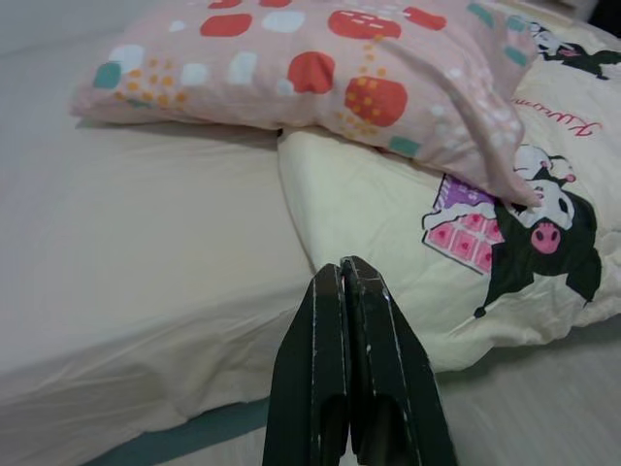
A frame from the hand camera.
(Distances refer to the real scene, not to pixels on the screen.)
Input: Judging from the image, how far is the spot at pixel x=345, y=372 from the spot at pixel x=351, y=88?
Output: approximately 45.3 cm
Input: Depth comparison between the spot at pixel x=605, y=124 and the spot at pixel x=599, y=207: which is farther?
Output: the spot at pixel x=605, y=124
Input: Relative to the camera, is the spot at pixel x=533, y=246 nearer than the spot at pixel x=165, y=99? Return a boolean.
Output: true
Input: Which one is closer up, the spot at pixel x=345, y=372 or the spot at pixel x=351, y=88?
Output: the spot at pixel x=345, y=372
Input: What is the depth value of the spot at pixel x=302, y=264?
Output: approximately 46.9 cm
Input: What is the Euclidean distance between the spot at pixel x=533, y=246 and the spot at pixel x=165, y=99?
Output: approximately 51.6 cm
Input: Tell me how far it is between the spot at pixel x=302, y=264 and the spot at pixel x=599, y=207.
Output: approximately 38.6 cm
